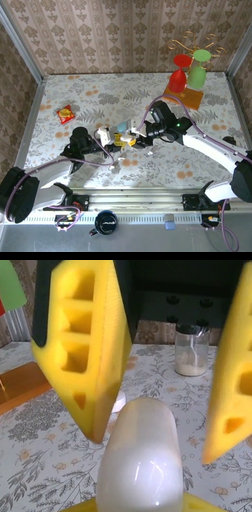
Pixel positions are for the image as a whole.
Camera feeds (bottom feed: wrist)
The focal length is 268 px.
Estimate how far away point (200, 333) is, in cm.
48.2
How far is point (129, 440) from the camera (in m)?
0.067
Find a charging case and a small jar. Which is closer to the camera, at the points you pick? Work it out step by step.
Charging case: at (140, 481), depth ≈ 5.7 cm
Small jar: at (192, 350), depth ≈ 50.0 cm
Comparison: 5.7 < 50.0
Answer: charging case
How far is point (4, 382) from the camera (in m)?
0.533
